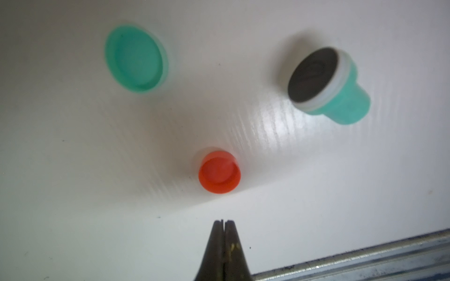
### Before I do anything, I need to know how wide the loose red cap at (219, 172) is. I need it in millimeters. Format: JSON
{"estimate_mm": 27}

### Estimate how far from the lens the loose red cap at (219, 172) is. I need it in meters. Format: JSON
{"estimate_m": 0.101}

